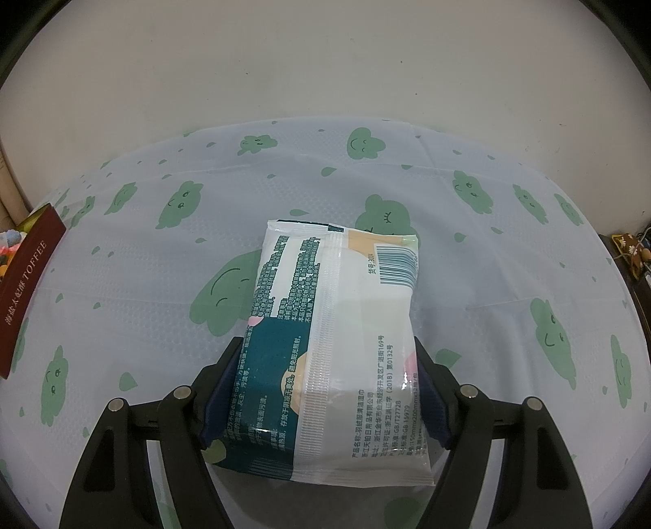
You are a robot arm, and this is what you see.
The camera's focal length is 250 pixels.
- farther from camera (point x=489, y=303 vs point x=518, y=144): Point x=518, y=144.
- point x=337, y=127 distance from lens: 283 mm.
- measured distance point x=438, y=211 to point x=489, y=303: 87 mm.
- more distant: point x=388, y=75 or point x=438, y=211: Point x=388, y=75.
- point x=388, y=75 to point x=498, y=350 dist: 330 mm.
